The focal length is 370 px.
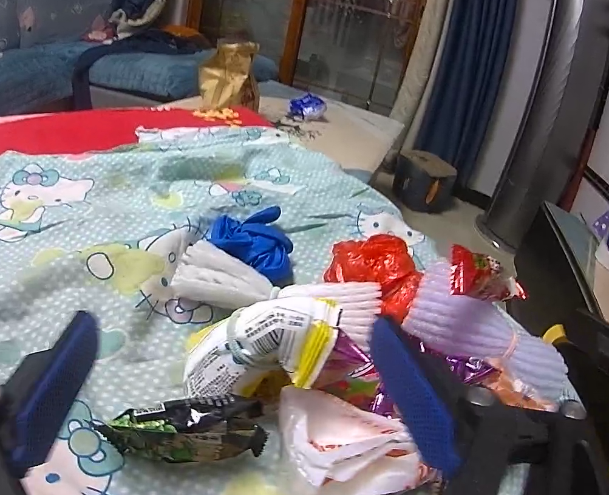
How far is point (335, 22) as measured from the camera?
85.47 inches

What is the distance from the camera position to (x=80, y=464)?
136mm

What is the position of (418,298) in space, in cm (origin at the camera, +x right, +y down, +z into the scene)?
(7.7, 3.4, 24.0)

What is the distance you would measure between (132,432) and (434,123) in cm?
214.7

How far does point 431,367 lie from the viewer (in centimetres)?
8.7

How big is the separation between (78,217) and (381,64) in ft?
7.812

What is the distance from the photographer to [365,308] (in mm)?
243

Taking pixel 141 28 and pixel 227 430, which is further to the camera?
pixel 141 28

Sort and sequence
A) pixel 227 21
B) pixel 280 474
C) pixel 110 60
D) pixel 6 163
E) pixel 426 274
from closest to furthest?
pixel 280 474
pixel 426 274
pixel 6 163
pixel 110 60
pixel 227 21

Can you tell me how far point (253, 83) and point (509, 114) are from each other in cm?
161.8

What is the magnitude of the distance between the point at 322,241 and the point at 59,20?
2.814 m

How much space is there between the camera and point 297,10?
2.110 meters

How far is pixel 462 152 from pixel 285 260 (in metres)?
2.012

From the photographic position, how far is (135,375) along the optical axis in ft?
0.635

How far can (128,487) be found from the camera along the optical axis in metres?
0.139

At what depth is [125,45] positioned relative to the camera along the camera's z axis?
1.782 metres

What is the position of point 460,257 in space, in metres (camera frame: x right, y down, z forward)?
(0.091, 0.007, 0.203)

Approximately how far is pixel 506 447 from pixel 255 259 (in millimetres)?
239

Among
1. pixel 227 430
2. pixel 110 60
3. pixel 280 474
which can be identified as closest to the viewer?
pixel 227 430

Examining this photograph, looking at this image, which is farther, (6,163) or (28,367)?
(6,163)

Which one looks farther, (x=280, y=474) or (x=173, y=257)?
(x=173, y=257)

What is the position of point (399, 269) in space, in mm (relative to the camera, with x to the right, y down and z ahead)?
(71, 17, 269)

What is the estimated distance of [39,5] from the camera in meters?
1.686
